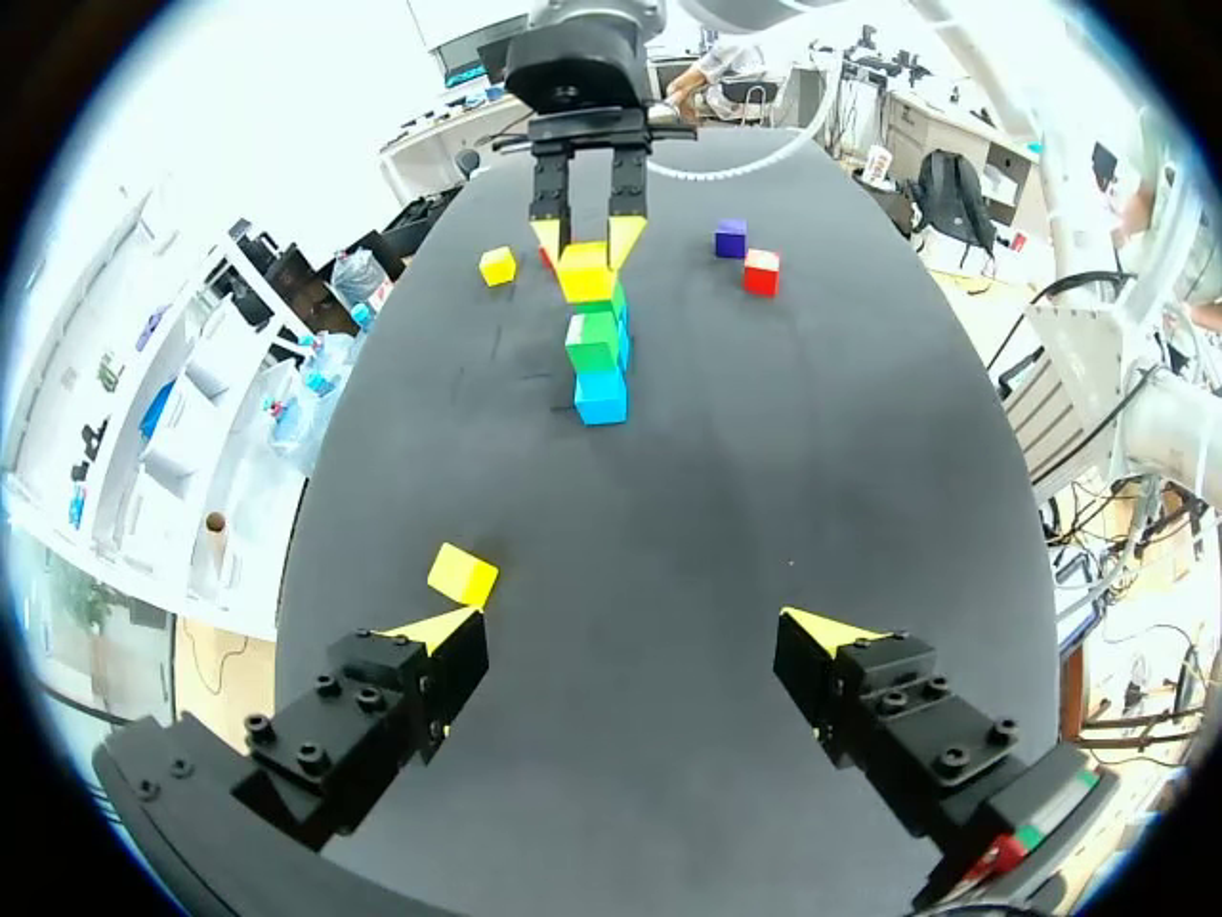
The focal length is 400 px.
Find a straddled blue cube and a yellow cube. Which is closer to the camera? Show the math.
Straddled blue cube: at (600, 396), depth: about 26.7 cm
Yellow cube: at (464, 577), depth: about 22.4 cm
Comparison: 22.4 < 26.7
Closer: yellow cube
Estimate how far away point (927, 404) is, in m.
0.25
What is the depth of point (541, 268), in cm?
40.3
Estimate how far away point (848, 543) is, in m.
0.22
